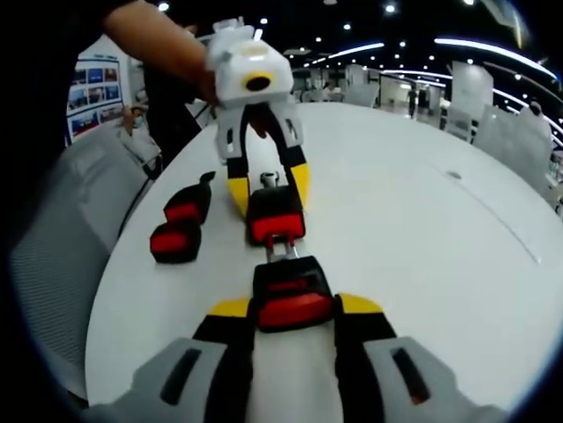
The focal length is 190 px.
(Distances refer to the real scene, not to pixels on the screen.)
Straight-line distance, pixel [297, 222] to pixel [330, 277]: fifty-five millimetres.
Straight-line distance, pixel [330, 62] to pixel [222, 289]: six thousand seven hundred ninety-eight millimetres.
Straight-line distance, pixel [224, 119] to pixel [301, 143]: ninety millimetres.
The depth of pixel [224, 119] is one hundred eighty-two millimetres.
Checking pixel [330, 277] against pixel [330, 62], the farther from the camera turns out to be pixel [330, 62].
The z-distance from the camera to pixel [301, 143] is one hundred ninety-nine millimetres.
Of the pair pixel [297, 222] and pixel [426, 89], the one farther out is pixel [426, 89].
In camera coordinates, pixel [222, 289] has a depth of one hundred thirty-nine millimetres.
